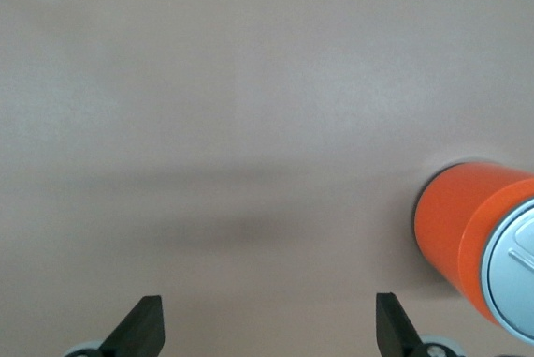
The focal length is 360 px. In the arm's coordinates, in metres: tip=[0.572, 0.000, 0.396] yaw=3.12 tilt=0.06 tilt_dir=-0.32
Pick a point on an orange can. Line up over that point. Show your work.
Orange can: at (504, 231)
Where the gripper would land: (299, 180)
Error right in the image ≈ 0.212 m
Error up in the image ≈ -0.026 m
Image right, in the arm's axes = (cos(yaw), sin(yaw)) = (cos(3.12), sin(3.12)) = (-1.000, 0.022)
Image up, in the arm's axes = (-sin(yaw), cos(yaw)) = (-0.022, -1.000)
Move = error right · image right + error up · image up = 0.212 · (-1.000, 0.022) + (-0.026) · (-0.022, -1.000) = (-0.211, 0.031) m
New position = tip + move = (0.572, 0.000) + (-0.211, 0.031) = (0.361, 0.031) m
Length of the move = √((-0.211)² + 0.031²) = 0.213 m
Lined up before moving (within 0.02 m)? 0.213 ≥ 0.02, so no
